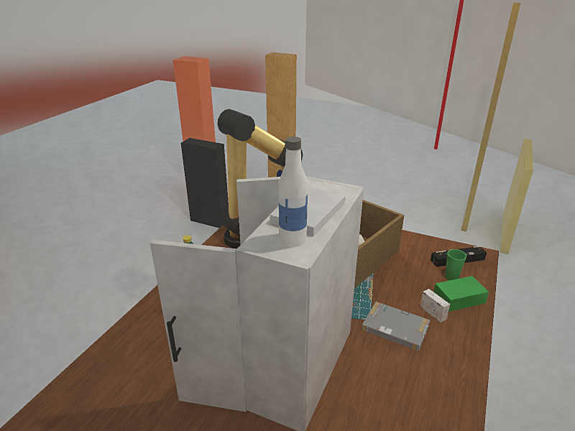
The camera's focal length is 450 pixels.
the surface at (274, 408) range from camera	1.16m.
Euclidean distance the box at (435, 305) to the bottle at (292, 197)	0.84m.
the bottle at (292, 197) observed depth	0.90m.
